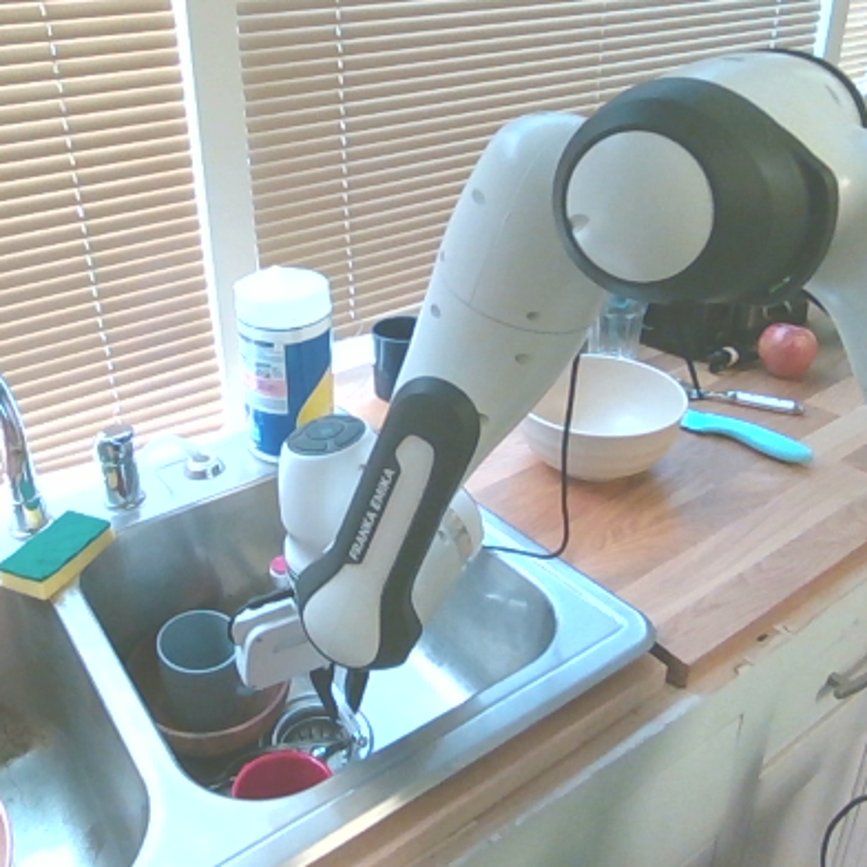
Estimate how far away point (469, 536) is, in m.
0.704
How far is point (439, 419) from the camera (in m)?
0.554
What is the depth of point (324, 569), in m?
0.637
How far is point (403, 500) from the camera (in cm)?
58.2
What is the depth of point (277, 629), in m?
0.787
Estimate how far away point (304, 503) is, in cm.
72.5
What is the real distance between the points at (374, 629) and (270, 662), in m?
0.218
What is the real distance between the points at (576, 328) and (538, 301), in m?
0.045
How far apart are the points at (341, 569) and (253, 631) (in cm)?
20.1
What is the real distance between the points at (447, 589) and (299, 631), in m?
0.186
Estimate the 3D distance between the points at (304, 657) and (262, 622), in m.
0.061
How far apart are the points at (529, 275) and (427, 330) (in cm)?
8.5
